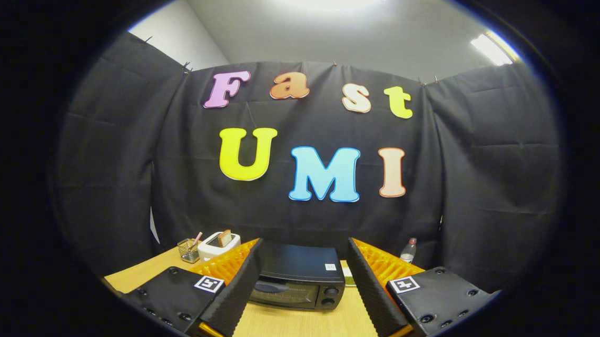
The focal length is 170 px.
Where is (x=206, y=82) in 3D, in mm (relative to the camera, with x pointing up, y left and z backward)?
(650, 634, -853)

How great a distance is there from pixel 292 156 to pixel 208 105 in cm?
63.1

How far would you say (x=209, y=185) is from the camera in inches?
31.25

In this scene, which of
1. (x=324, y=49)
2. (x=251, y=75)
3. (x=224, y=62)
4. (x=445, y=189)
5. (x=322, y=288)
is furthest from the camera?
(x=224, y=62)

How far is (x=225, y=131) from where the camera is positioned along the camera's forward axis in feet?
2.695

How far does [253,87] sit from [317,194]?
770 millimetres

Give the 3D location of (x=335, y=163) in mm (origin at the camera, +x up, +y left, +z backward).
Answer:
(28, -169, -805)

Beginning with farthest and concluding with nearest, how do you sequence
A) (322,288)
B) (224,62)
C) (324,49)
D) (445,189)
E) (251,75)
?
(224,62) > (324,49) > (251,75) > (445,189) > (322,288)

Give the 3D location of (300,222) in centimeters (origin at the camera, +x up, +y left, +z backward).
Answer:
(-29.7, 0.3, -77.9)

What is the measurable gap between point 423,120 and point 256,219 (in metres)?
1.148

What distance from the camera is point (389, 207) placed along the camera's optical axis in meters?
0.779

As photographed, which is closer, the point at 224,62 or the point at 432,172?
the point at 432,172

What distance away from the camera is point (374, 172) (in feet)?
2.615

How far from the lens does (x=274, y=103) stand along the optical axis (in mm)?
837

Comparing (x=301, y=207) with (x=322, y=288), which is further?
(x=301, y=207)

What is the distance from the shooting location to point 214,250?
47.0 centimetres

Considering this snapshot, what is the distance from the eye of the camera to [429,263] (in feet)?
2.120

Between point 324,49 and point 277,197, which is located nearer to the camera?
point 277,197

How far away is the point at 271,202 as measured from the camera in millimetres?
789

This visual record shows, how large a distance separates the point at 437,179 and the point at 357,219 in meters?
0.547

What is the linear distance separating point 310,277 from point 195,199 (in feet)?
2.475

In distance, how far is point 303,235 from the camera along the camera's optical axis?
0.771m

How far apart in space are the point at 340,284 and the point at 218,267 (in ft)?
1.197
